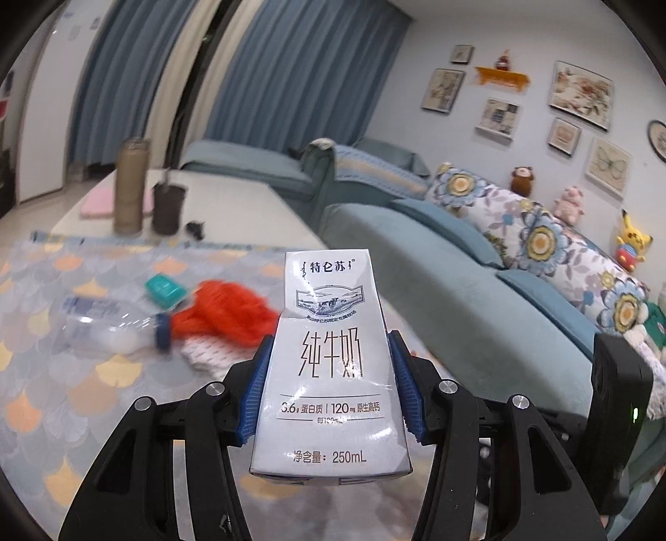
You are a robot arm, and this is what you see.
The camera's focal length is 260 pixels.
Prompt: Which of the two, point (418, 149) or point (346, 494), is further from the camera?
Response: point (418, 149)

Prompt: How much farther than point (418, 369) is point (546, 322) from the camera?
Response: 558 mm

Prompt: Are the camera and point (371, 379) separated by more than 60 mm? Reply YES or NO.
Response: YES

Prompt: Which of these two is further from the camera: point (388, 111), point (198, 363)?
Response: point (388, 111)

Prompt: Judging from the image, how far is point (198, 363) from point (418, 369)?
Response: 226 mm

